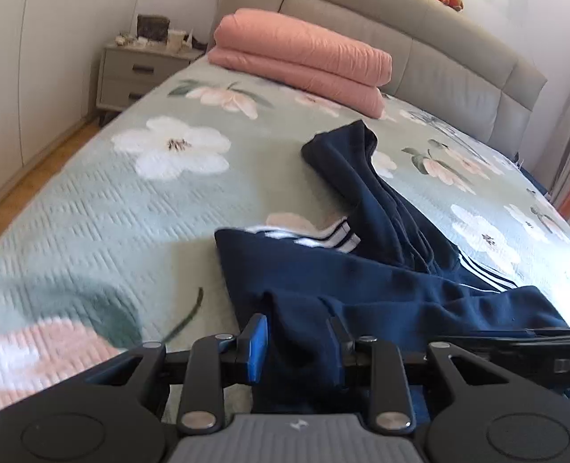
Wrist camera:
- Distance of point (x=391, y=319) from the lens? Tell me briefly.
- The camera is separated from point (x=391, y=319) by 11.9 in.
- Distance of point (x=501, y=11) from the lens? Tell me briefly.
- The camera is separated from point (x=501, y=11) by 52.7 in.
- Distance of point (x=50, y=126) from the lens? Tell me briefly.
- The camera is separated from point (x=50, y=126) by 45.4 in.
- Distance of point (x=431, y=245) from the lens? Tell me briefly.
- The camera is separated from point (x=431, y=245) by 17.4 in.
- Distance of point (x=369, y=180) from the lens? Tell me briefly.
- The camera is separated from point (x=369, y=180) by 18.8 in.
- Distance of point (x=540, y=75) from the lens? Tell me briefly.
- The camera is separated from point (x=540, y=75) by 55.5 in.
